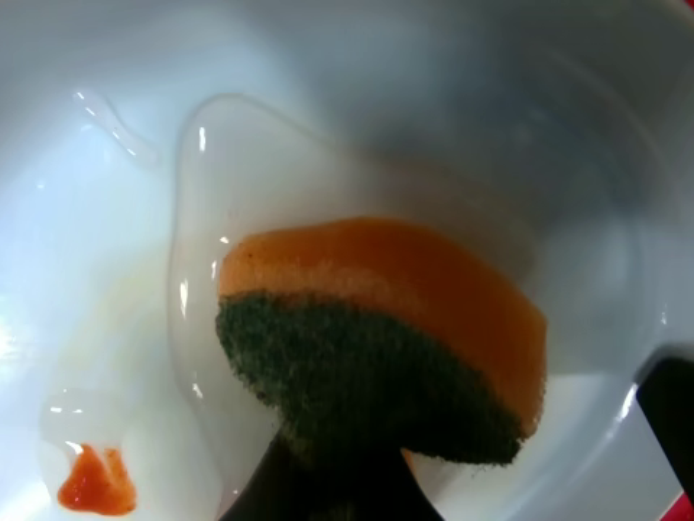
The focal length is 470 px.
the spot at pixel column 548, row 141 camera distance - 9.5 centimetres
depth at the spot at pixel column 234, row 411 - 10.1 centimetres
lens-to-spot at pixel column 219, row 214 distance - 8.8 centimetres
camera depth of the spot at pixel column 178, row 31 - 7.0 centimetres
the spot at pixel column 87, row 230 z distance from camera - 8.3 centimetres
